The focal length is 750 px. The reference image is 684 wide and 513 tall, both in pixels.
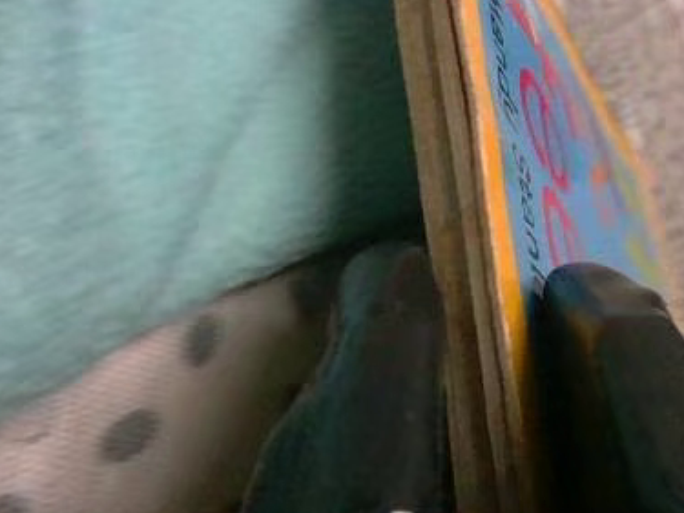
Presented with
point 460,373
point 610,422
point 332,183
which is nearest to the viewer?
point 610,422

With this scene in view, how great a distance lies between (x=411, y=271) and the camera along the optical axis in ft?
0.284

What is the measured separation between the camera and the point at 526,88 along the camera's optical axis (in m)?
0.124

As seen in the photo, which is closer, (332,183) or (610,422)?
(610,422)

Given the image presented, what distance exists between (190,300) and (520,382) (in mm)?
42

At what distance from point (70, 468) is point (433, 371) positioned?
0.041m

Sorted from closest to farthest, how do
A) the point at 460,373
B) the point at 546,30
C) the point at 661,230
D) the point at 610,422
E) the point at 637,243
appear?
the point at 610,422 → the point at 460,373 → the point at 546,30 → the point at 637,243 → the point at 661,230

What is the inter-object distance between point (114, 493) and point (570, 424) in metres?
0.050

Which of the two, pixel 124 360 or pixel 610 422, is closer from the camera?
pixel 610 422

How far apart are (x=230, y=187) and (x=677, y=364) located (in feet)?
0.195

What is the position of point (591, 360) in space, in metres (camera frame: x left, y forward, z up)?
(-0.025, 0.071, -0.010)

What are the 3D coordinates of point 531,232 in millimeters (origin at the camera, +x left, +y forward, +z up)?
(-27, 104, 3)

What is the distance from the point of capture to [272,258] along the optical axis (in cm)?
10.6

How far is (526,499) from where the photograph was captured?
0.077 m

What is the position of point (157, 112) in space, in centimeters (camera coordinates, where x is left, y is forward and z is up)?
(2.1, 8.9, 1.7)

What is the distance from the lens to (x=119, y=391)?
89 millimetres

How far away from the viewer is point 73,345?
81 millimetres

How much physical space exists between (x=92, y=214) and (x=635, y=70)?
0.283m

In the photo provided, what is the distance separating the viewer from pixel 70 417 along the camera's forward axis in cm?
8.4

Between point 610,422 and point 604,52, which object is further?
point 604,52

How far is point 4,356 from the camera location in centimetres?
7.4

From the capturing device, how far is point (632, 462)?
6.1cm

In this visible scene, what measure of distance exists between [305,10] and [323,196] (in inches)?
1.16
